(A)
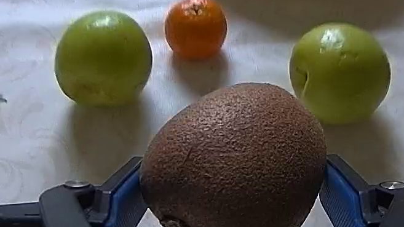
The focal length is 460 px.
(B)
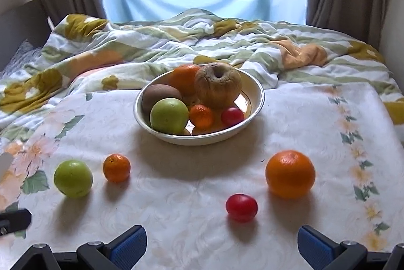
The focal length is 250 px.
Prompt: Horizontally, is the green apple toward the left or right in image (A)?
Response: left

